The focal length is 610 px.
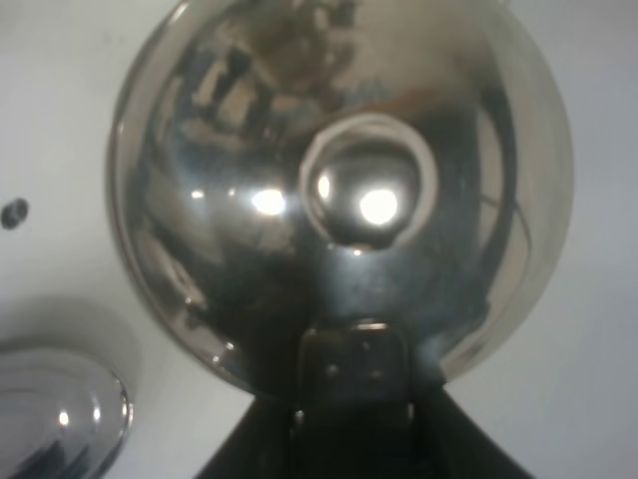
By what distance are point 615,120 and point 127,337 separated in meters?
0.231

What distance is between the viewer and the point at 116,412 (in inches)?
10.10

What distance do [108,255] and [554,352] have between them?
8.29 inches

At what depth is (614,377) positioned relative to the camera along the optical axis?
0.296 m

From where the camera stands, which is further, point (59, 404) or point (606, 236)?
point (606, 236)

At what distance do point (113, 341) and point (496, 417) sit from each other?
0.188 meters

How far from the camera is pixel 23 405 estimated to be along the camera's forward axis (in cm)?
22.7

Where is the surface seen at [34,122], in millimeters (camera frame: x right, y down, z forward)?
(-87, -36, 185)

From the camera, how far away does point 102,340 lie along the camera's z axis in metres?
0.238

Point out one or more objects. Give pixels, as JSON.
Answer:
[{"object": "bell-shaped stainless steel teapot", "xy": [200, 200]}]

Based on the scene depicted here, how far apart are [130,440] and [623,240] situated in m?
0.243

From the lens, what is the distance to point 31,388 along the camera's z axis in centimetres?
22.6

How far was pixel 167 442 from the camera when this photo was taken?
0.294 metres

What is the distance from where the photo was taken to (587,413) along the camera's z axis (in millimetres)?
301

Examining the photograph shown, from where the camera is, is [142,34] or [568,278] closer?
[142,34]

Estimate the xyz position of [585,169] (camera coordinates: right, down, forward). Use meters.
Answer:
(0.120, -0.033, 0.279)

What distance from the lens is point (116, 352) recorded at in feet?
0.804

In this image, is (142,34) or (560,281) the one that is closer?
(142,34)
